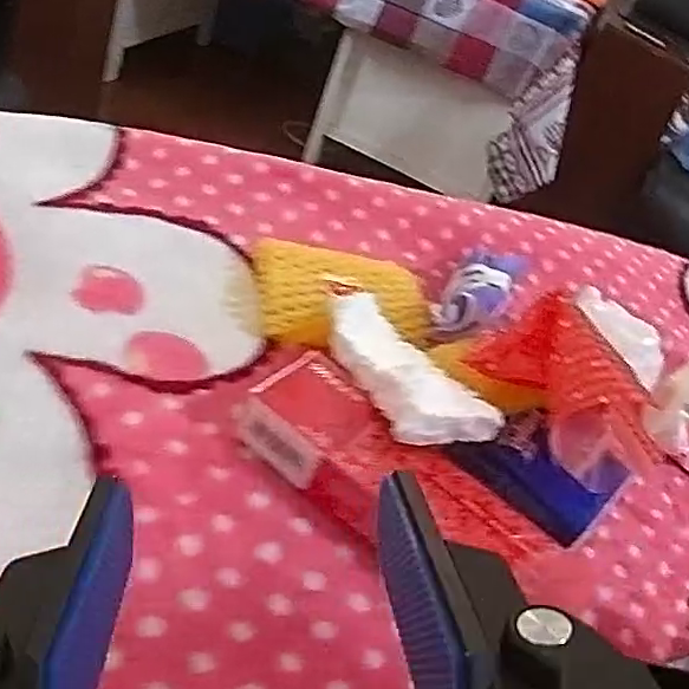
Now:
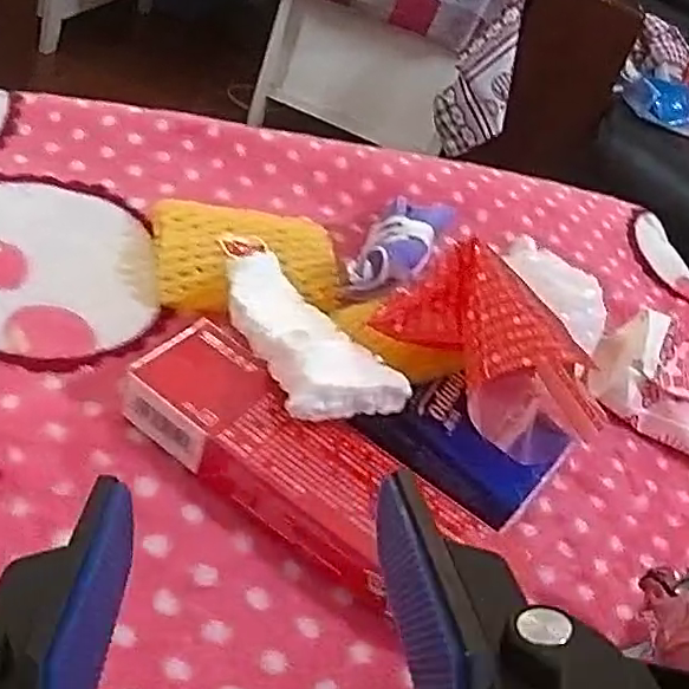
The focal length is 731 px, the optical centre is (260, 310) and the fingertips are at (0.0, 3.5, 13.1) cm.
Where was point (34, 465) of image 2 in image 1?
[158, 477]
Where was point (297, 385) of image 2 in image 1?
[403, 414]
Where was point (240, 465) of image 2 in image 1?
[350, 483]
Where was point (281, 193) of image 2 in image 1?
[368, 237]
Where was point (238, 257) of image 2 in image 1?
[339, 296]
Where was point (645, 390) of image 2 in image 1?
out of view
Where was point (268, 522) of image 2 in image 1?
[369, 536]
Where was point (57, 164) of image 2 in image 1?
[163, 199]
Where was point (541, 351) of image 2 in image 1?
[615, 391]
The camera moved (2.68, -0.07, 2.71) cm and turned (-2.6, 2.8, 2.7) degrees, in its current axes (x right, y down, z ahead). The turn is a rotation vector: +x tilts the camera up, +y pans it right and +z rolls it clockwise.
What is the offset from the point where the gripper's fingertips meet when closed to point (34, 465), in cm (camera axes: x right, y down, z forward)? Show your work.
Same point in image 1: (158, 477)
Lens distortion: too large to triangulate
Depth by eye ≈ 22.0 cm
Right of the camera ≈ -7.2 cm
Down from the camera ≈ 4.9 cm
Offset = (right, down, depth) − fingertips = (-7.2, 4.9, 22.0) − (0.0, 3.5, 13.1) = (-7.2, 1.4, 8.9) cm
Would the fingertips close on that exact spot? no
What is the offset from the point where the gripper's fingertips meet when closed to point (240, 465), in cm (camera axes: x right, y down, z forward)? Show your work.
Same point in image 1: (350, 483)
Lens distortion: small
With the camera's turn undone = (350, 483) rotated by (2.6, -2.8, -2.7) degrees = (320, 444)
Shift in x = 320 − 240 = 80 px
Pixels from centre = 320 − 260 = 60 px
Depth = (focal length × move right − pixels from centre × move ahead) ÷ shift = (731 × 2.68 − 60 × 2.71) ÷ 80 = (1959.08 − 162.6) ÷ 80 = 1796.48 ÷ 80 = 22.5 cm
Right of the camera = (x − centre x) × depth ÷ focal length = (240 − 260) × 22.5 ÷ 731 = -0.6 cm
Down from the camera = (y − centre y) × depth ÷ focal length = (465 − 310) × 22.5 ÷ 731 = 4.8 cm
Offset = (right, down, depth) − fingertips = (-0.6, 4.8, 22.5) − (0.0, 3.5, 13.1) = (-0.6, 1.3, 9.4) cm
Would the fingertips close on that exact spot? no
